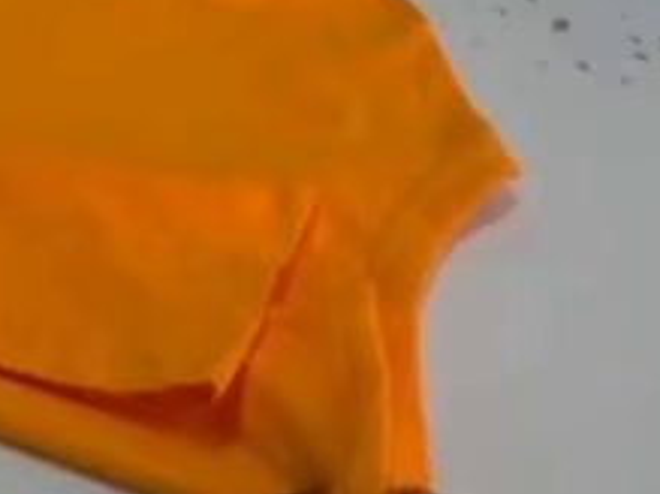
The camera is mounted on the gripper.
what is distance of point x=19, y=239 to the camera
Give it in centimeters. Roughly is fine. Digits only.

28

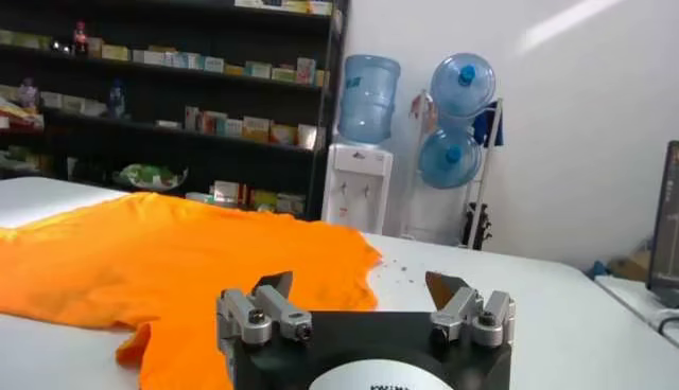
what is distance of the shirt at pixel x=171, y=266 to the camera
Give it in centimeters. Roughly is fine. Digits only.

47

